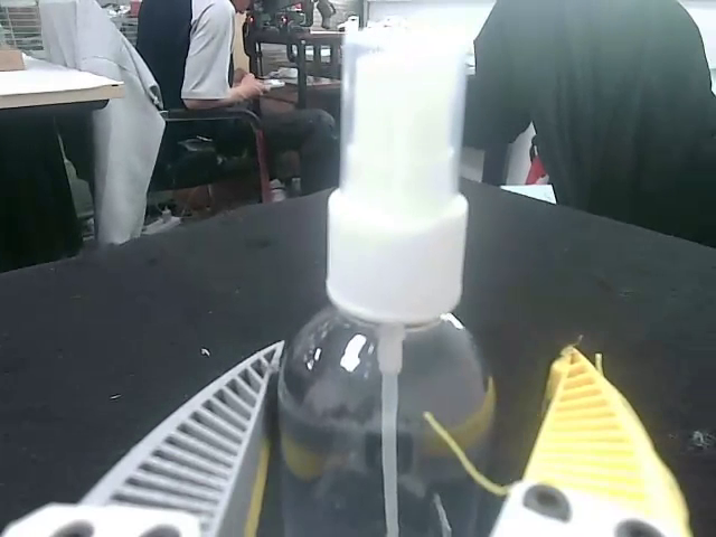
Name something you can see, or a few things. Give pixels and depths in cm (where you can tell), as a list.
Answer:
- bottle (380, 436)
- pale desk (46, 79): 121.2 cm
- dark chair (217, 113): 172.3 cm

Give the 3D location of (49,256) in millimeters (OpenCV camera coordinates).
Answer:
(-730, -16, 1254)

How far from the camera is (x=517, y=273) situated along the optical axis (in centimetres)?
31.9

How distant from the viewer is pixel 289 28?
2021 millimetres

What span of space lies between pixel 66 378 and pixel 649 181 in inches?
28.88

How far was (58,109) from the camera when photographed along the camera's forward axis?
110.2cm

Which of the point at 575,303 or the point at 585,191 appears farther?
the point at 585,191

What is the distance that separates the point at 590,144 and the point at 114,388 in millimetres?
614

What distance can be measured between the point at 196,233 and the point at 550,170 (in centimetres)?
41.0

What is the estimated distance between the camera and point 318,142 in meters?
1.872

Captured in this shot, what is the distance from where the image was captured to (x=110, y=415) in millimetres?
206

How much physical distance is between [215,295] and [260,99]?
67.71 inches

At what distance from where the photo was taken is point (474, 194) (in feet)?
1.464

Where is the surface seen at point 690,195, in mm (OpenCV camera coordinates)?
(493, -97, 726)

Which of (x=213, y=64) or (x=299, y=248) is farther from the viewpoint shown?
(x=213, y=64)

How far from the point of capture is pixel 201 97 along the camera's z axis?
1.600 metres

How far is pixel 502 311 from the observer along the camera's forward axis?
281 millimetres

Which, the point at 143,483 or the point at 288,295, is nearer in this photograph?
the point at 143,483
